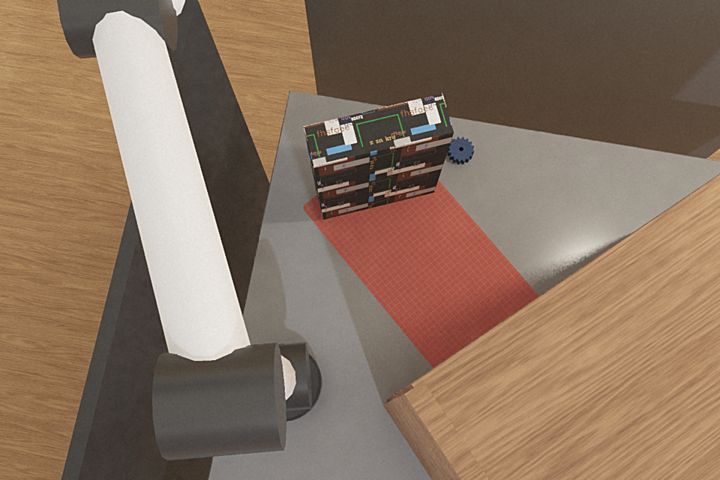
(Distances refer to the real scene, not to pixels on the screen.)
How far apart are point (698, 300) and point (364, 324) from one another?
2.177 feet

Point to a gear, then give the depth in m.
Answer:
(462, 147), 1.271 m

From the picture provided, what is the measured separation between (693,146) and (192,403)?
1.424 m

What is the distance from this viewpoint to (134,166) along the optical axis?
692mm

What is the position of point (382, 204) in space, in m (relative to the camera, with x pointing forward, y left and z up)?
(1.258, -0.036, 0.058)

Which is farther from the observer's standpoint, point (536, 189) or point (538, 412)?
point (536, 189)

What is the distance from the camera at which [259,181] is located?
5.895ft

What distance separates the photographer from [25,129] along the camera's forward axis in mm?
2045

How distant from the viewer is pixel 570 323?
61.6cm

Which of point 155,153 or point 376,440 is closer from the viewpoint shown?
point 155,153

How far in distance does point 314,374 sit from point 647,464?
64.8cm

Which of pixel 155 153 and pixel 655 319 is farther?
pixel 155 153

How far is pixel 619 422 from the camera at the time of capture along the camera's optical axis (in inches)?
23.59

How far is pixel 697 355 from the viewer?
611 millimetres

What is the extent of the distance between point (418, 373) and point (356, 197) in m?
0.290

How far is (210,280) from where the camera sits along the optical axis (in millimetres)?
653

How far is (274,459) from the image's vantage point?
1.178m

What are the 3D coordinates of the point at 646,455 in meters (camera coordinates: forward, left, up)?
(0.594, -0.220, -0.165)
